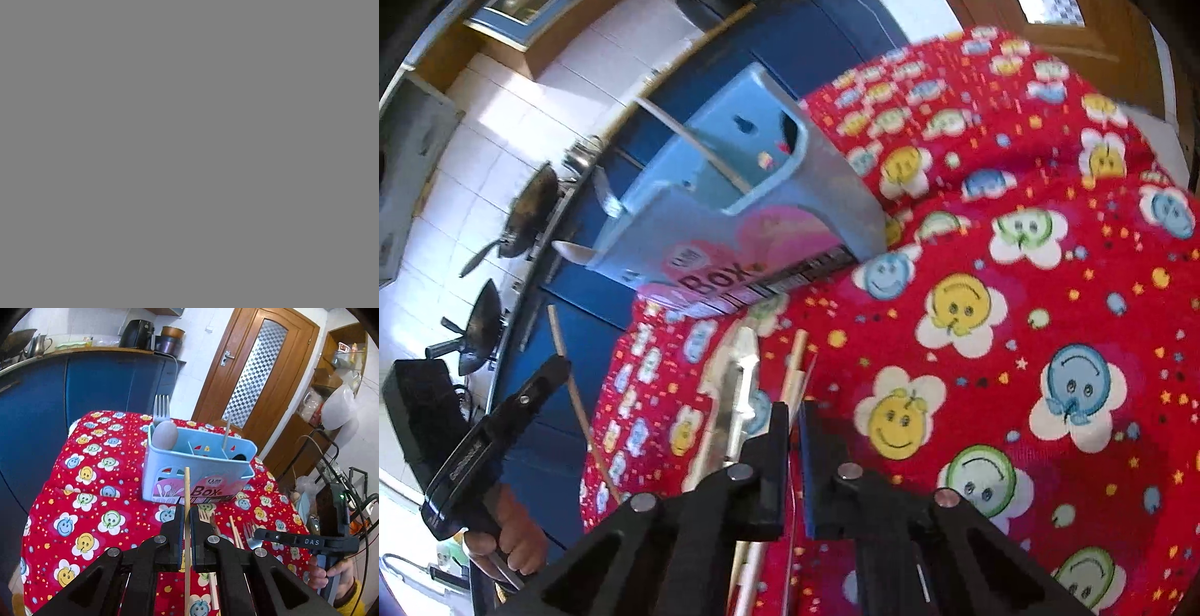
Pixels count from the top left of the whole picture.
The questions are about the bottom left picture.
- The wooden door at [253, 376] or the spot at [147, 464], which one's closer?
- The spot at [147, 464] is in front.
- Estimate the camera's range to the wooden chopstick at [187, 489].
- Roughly 0.127 m.
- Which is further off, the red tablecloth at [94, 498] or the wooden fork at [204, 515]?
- I'd go with the wooden fork.
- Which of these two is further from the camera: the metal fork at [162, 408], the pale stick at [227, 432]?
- Farther: the pale stick
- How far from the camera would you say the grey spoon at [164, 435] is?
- It's about 0.155 m away.
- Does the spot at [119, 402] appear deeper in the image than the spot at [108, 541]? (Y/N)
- Y
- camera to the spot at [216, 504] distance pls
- It's 0.271 m away.
